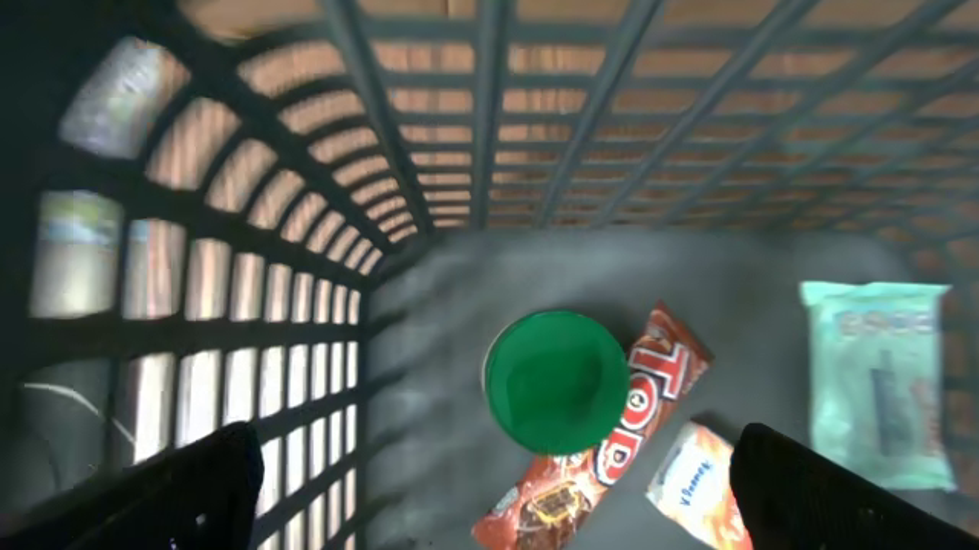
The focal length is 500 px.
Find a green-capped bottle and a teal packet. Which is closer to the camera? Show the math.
Green-capped bottle: pixel (557, 379), depth: about 21.9 cm
Teal packet: pixel (872, 381), depth: about 28.7 cm
Depths: 21.9 < 28.7
Closer: green-capped bottle
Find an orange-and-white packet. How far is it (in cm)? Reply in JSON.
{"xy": [696, 482], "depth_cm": 27.2}
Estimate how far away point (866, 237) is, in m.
0.31
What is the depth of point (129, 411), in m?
0.11
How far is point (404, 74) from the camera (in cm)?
13.6
